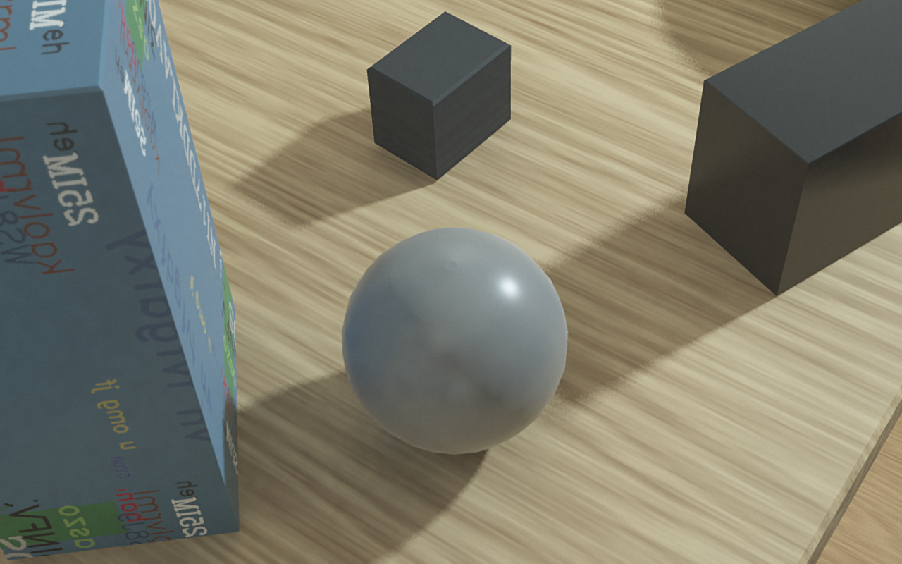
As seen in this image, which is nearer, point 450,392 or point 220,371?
point 450,392

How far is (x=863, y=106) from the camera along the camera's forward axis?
1.329 feet

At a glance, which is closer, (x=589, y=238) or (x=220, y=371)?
(x=220, y=371)

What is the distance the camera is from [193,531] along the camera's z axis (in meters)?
0.381

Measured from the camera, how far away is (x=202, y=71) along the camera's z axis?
1.714 ft

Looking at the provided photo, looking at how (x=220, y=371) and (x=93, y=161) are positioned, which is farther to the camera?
(x=220, y=371)

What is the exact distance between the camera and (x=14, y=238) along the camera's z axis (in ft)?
0.928

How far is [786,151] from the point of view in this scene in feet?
1.300

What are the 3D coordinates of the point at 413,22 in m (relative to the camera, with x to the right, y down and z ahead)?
(-0.016, -0.107, 0.538)

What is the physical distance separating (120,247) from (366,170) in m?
0.201

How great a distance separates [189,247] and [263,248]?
0.109 m

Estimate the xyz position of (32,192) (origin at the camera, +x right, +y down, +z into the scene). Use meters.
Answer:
(-0.088, -0.019, 0.273)

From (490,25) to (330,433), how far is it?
20.6 cm

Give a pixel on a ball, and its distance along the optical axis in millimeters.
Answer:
(454, 340), 354 millimeters

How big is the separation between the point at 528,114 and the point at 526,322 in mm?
158

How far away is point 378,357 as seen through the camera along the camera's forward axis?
362mm

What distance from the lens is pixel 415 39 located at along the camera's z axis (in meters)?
0.471

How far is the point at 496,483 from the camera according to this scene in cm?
39.3
